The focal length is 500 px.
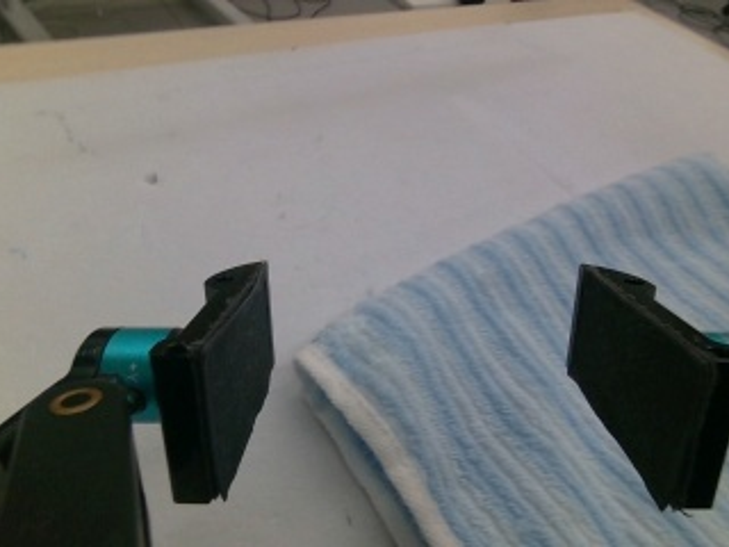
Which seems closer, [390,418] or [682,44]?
[390,418]

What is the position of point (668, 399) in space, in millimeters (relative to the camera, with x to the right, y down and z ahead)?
(46, 19, 74)

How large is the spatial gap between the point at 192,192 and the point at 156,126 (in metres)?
0.05

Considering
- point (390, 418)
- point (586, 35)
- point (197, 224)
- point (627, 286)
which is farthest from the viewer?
point (586, 35)

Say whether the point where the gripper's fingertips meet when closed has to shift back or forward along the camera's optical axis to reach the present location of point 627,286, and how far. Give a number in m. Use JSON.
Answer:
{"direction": "back", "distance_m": 0.023}

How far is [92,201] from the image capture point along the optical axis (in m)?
0.20

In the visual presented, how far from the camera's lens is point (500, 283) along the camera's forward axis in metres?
0.20

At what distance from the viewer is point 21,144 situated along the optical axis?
215 millimetres

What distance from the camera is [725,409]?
6.7 centimetres

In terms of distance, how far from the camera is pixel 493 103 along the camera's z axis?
0.31m

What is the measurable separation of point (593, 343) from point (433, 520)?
3.05 inches

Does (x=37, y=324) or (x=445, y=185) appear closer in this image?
(x=37, y=324)

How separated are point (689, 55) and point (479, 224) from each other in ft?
1.19

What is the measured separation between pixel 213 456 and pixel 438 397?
0.353ft

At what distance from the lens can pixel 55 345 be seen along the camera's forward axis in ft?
0.52

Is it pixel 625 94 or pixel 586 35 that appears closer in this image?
pixel 625 94

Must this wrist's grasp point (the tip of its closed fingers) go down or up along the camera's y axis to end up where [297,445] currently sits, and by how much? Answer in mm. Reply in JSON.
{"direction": "down", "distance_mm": 44}

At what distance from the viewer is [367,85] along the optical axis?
299 millimetres

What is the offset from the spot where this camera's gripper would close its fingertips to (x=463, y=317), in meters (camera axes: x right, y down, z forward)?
(0.026, 0.009, 0.073)

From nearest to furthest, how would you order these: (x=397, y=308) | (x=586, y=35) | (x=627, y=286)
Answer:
(x=627, y=286)
(x=397, y=308)
(x=586, y=35)

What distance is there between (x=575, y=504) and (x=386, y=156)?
6.94 inches

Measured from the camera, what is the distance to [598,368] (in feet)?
0.31

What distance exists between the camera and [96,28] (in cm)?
154.8

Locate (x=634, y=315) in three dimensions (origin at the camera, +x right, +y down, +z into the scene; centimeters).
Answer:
(4.6, 0.7, 8.4)

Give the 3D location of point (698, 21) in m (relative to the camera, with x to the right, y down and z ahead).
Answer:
(1.745, -1.317, 2.532)

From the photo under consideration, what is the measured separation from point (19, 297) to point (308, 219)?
10.8cm

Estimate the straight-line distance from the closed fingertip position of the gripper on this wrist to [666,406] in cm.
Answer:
5.4
